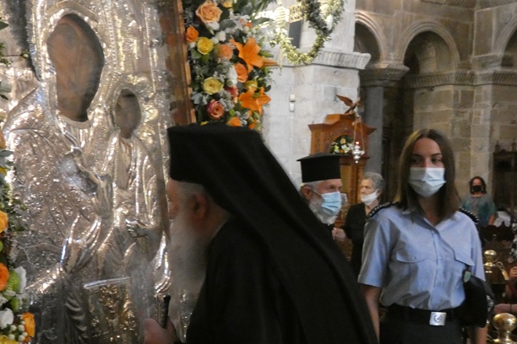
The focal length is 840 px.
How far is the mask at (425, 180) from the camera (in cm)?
287.0
